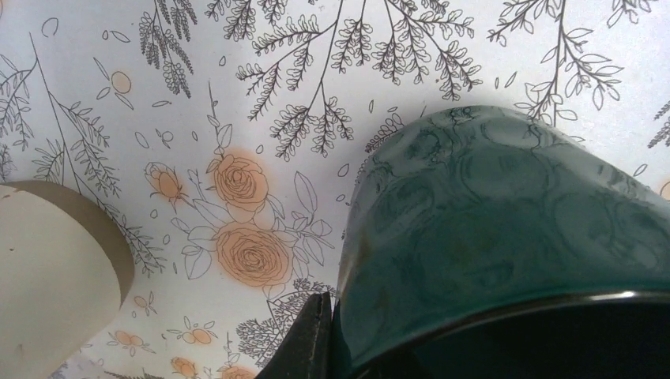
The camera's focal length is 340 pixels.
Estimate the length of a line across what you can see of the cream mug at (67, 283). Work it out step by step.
Physical span ≈ 8.2 cm
Edge pixels: (67, 188), (67, 359)
Span in pixels = 359 − 188 = 171 px
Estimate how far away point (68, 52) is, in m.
0.14
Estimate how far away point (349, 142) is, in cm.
13.8
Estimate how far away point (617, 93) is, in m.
0.11
